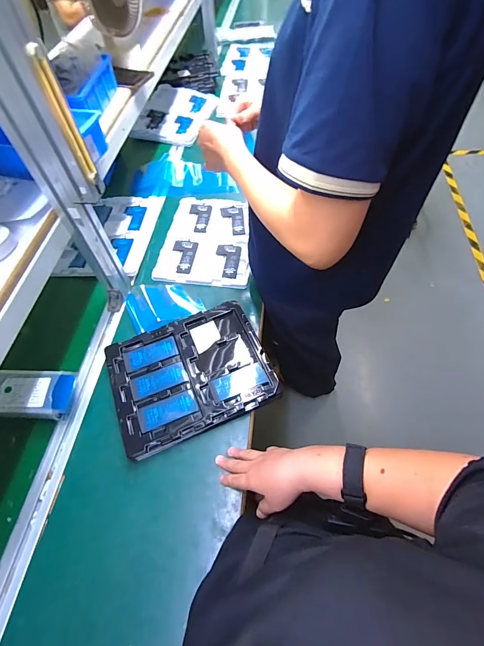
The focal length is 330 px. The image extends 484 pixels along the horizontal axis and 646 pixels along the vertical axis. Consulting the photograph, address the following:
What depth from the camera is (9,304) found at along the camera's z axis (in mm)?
454

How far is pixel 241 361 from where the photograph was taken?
1.922 feet

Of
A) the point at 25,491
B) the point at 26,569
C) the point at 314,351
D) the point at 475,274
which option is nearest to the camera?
the point at 26,569

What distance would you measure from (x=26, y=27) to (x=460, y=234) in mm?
2059

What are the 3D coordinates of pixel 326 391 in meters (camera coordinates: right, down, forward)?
(0.335, 0.271, 1.292)

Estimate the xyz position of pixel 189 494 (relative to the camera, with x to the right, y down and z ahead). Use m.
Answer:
(-0.081, 0.264, 0.504)

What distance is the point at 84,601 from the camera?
1.442 ft

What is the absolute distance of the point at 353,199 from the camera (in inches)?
13.48

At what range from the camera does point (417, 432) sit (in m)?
1.55

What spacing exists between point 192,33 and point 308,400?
1637mm

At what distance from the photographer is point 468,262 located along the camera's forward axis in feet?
5.52

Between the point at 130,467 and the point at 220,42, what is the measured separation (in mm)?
1846

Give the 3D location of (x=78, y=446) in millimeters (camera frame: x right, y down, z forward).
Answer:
(-277, 209, 552)

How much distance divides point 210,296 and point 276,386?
0.817 feet

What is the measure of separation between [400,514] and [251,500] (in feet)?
0.78

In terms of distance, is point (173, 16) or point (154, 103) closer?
point (173, 16)

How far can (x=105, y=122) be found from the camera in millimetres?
700

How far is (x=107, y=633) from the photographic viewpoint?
0.42 m

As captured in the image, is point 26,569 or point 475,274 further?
point 475,274

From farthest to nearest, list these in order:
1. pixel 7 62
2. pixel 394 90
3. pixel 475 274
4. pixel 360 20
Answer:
pixel 475 274, pixel 7 62, pixel 394 90, pixel 360 20

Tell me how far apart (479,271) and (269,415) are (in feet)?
4.66

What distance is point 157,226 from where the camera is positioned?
33.17 inches

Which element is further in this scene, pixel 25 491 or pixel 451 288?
pixel 451 288
